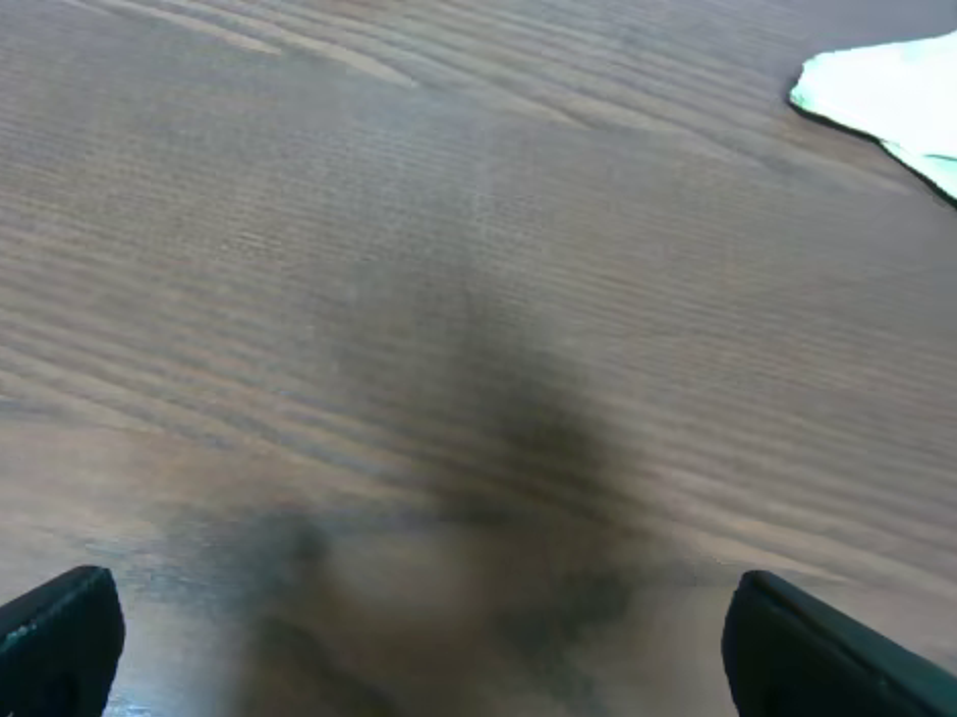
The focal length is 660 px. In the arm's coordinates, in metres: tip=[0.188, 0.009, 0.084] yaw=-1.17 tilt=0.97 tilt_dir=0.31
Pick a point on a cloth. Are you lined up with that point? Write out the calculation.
Cloth: at (951, 94)
Going straight down, the gripper lands at: (362, 665)
Error right in the image ≈ 0.286 m
Error up in the image ≈ 0.269 m
Image right, in the arm's axes = (cos(yaw), sin(yaw)) = (cos(-1.17), sin(-1.17)) = (0.390, -0.921)
Image up, in the arm's axes = (-sin(yaw), cos(yaw)) = (0.921, 0.390)
Move = error right × image right + error up × image up = 0.286 × (0.390, -0.921) + 0.269 × (0.921, 0.390) = (0.359, -0.158) m
Target = tip + move = (0.188, 0.009) + (0.359, -0.158) = (0.547, -0.149) m
Length of the move = √(0.359² + (-0.158)²) = 0.392 m
Lined up (within 0.02 m)? 0.392 ≥ 0.02, so no
